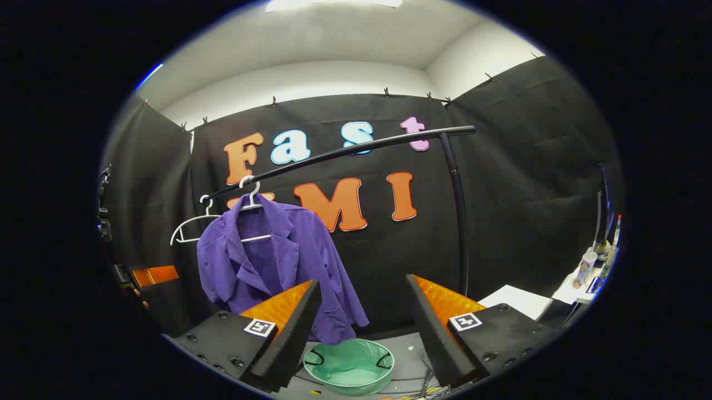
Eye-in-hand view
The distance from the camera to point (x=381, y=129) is 1.058 m.
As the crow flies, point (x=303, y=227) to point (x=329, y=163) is 0.599 m.
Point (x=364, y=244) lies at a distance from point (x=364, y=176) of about 0.443 m.
